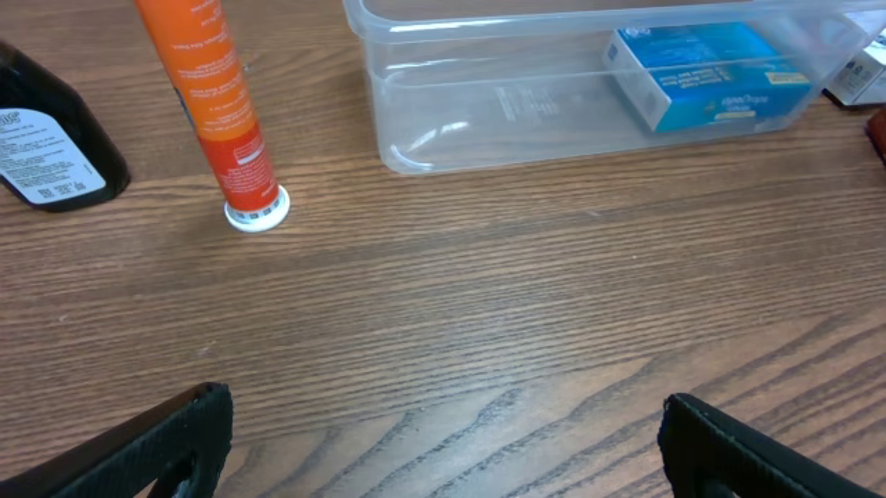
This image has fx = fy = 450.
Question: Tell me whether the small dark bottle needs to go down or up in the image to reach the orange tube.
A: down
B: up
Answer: B

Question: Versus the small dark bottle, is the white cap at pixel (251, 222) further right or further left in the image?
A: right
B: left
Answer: A

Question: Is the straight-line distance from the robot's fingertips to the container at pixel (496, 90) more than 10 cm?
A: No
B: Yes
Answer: B

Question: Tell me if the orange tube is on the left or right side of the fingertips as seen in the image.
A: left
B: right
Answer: A

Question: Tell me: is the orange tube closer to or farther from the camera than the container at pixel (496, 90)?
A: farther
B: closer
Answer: B

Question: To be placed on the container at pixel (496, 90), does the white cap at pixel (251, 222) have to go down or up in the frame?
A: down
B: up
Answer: B

